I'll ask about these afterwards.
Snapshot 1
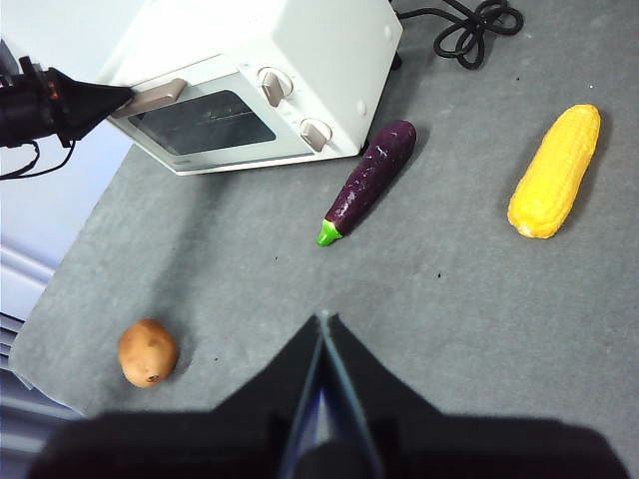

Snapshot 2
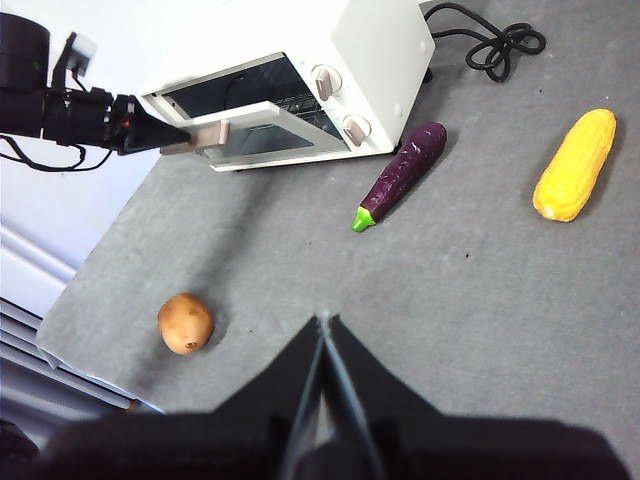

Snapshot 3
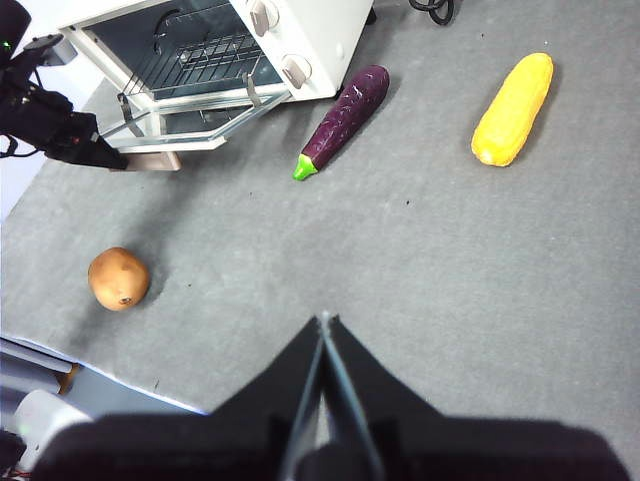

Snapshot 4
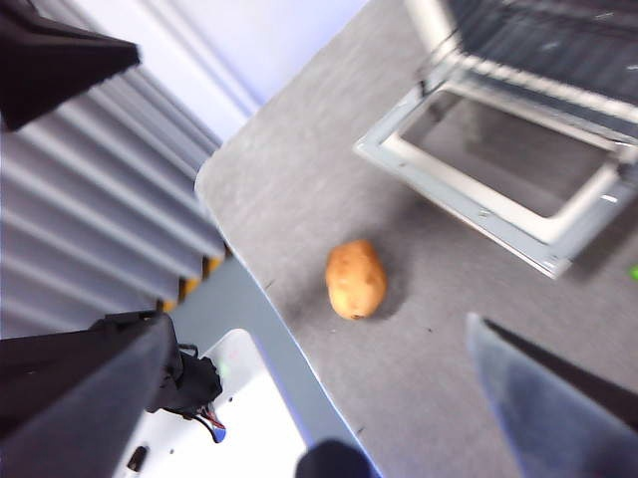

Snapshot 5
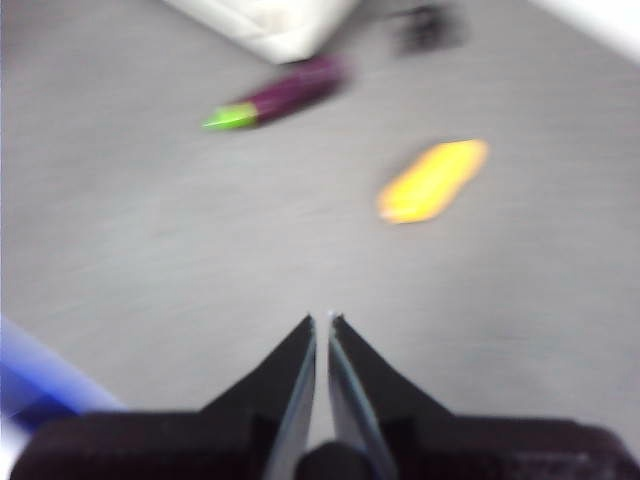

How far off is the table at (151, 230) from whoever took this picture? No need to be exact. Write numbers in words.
Forty-four centimetres.

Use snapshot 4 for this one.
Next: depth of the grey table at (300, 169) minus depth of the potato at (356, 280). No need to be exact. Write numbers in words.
Twenty-two centimetres.

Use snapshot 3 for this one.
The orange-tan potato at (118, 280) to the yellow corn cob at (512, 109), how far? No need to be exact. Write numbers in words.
Forty-six centimetres.

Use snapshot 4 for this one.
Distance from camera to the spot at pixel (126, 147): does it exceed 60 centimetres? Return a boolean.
True

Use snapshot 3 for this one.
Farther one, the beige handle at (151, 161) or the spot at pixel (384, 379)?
The beige handle at (151, 161).

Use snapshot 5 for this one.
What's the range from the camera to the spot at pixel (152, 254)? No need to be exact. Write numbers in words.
Forty-three centimetres.

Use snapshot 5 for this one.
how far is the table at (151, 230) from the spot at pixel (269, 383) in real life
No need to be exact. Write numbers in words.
Thirty-nine centimetres.

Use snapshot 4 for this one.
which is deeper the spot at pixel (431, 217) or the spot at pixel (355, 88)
The spot at pixel (355, 88).

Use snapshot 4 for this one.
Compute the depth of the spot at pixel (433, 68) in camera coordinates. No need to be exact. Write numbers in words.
Sixty centimetres.

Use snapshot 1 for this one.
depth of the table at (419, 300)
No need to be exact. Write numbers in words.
Forty-two centimetres.

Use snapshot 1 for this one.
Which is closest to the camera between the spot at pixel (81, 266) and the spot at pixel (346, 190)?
The spot at pixel (346, 190).

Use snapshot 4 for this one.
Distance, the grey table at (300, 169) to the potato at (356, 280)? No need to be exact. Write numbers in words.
Twenty-seven centimetres.

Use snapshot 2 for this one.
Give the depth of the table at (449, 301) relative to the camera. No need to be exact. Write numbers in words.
Forty-four centimetres.

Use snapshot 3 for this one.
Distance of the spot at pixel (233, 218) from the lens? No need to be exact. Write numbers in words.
Fifty-seven centimetres.

